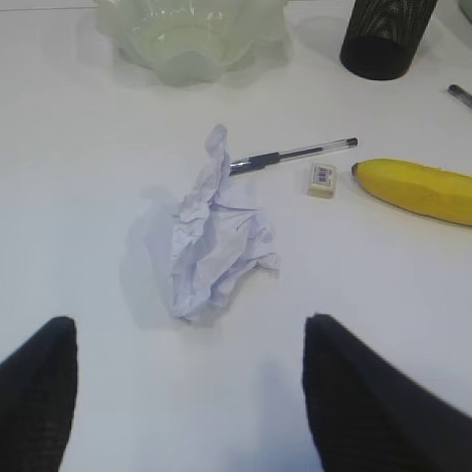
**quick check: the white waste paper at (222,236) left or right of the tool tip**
right

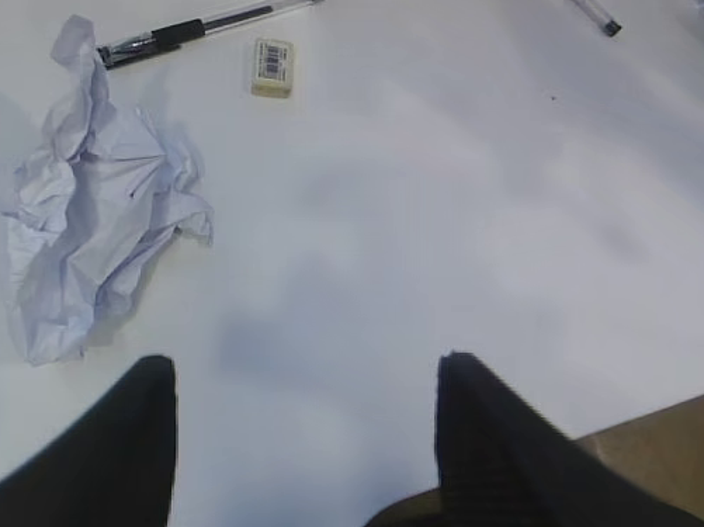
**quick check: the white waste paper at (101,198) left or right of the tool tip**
left

